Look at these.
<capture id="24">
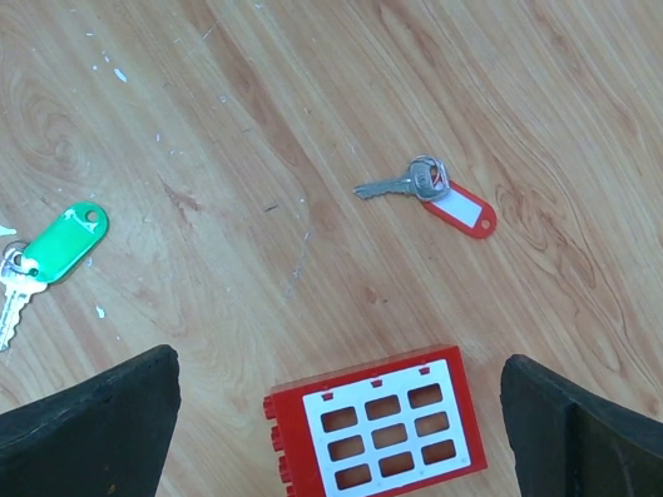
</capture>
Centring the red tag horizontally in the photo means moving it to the left.
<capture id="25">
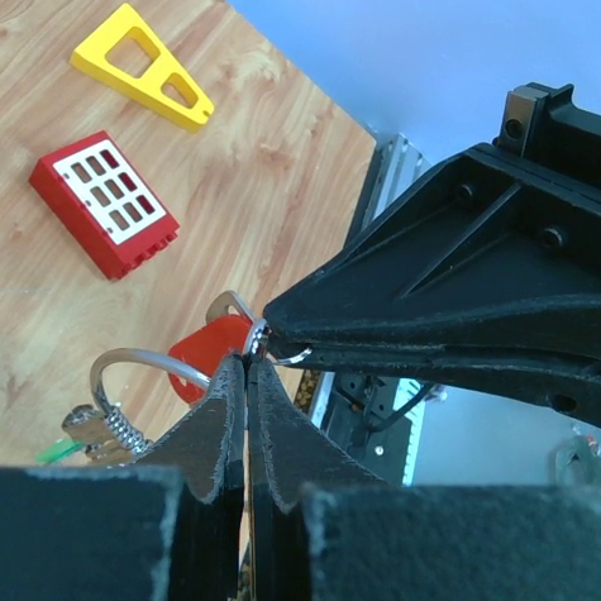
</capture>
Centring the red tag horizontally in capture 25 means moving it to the right.
